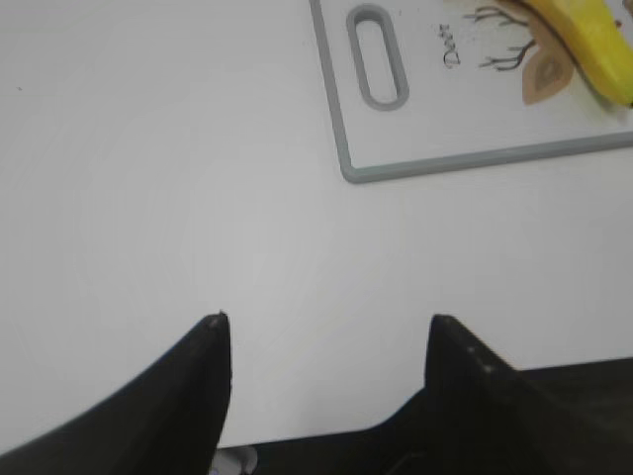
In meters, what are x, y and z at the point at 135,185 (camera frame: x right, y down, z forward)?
(-0.142, -0.029, 0.375)

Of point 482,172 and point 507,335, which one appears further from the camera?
point 482,172

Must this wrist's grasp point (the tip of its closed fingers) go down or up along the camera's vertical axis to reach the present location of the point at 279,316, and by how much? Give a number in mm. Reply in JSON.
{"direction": "down", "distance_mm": 33}

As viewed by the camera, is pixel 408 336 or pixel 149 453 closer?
pixel 149 453

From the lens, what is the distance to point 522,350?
33.2 centimetres

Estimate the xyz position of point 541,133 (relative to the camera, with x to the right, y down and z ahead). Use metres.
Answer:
(0.178, -0.072, 0.391)

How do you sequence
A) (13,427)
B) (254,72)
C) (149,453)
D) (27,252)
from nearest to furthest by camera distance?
(149,453) < (13,427) < (27,252) < (254,72)

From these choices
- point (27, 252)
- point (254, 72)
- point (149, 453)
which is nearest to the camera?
point (149, 453)

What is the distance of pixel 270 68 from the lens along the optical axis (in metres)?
0.42

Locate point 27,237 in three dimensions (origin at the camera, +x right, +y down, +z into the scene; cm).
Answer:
(-21.3, 1.1, 35.8)

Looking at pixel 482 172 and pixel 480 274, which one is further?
pixel 482 172

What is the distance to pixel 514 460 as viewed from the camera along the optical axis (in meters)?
0.07

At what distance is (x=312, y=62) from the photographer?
1.381 feet

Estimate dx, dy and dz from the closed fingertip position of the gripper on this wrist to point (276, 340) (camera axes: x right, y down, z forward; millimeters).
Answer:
(-31, 48, 212)

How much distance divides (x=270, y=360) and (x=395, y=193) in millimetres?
156

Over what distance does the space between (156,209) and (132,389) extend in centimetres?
30.3

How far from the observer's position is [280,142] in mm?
392

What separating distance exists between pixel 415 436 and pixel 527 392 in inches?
9.93

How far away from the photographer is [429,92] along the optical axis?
1.328ft

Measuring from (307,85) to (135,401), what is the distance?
364 mm

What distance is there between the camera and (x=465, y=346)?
100mm

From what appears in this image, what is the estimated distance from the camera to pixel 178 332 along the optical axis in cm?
33.4

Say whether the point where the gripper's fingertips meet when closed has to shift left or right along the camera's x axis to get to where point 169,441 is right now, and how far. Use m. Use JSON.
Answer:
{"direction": "left", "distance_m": 0.026}

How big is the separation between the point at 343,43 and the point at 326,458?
1.069 ft

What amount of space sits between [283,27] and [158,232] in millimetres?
214

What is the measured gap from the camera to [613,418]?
318 millimetres

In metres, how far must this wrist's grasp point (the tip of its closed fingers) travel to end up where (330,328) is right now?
0.22
